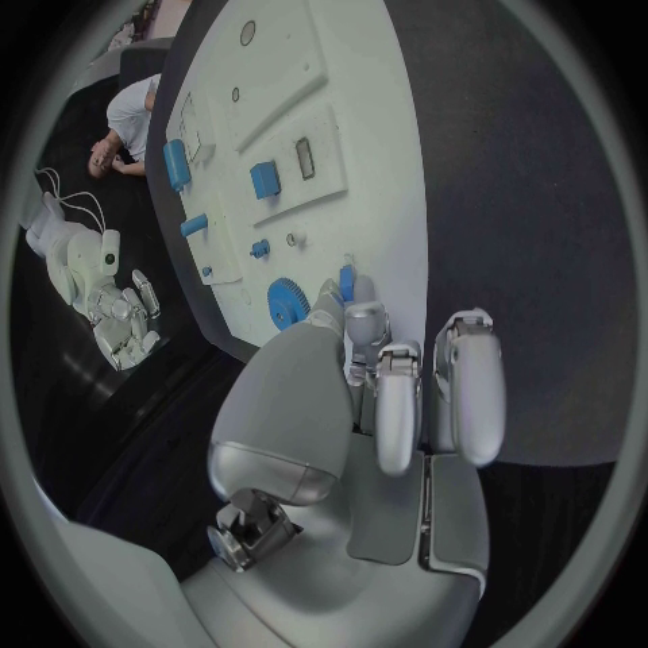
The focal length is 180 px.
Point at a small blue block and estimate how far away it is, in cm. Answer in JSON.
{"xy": [263, 176], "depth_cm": 12.1}
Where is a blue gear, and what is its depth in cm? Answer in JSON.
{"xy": [286, 303], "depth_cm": 18.7}
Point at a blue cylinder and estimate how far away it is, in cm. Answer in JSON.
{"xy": [201, 222], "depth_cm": 20.1}
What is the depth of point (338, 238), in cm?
13.9
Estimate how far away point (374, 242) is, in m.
0.125
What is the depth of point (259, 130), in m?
0.119
